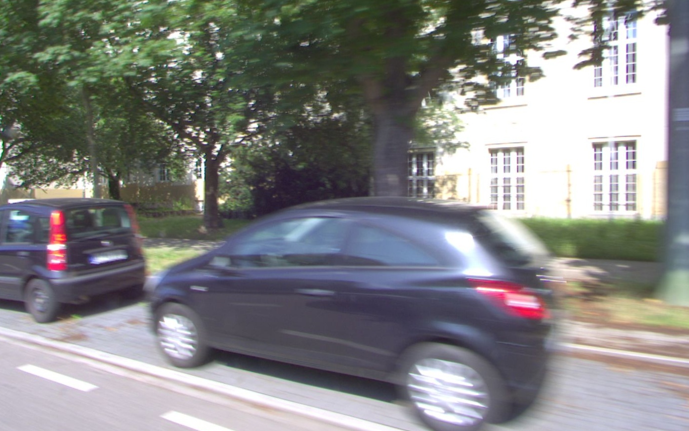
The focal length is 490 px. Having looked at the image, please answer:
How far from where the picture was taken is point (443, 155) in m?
24.9

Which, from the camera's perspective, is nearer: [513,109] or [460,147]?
[460,147]

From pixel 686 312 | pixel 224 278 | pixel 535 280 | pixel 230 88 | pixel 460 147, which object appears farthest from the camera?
pixel 460 147

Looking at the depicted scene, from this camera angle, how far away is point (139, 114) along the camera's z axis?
688 inches

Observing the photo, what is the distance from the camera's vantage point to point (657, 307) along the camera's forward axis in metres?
6.06

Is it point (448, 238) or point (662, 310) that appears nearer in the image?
point (448, 238)

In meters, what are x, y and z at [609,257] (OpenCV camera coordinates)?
(5.12, 0.78, 9.84)

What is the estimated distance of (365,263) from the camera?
150 inches

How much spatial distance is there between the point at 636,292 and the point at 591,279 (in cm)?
125

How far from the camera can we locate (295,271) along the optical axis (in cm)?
377

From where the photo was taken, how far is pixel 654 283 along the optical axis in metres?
7.26

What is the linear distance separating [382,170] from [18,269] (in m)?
5.37

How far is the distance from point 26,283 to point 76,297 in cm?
83

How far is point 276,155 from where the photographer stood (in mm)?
22065

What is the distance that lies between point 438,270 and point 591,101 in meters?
21.8

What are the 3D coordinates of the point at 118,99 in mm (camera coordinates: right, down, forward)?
(-7839, -3867, 16349)

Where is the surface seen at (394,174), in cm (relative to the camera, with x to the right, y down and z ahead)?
(80, -64, 795)

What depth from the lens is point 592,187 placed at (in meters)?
22.2

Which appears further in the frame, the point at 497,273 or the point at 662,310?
the point at 662,310

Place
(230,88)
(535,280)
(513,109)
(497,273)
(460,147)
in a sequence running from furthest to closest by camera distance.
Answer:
(513,109), (460,147), (230,88), (535,280), (497,273)

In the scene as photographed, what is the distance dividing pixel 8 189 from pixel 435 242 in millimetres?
42461

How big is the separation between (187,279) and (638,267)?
8027mm

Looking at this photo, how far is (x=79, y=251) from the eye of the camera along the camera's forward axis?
602 cm
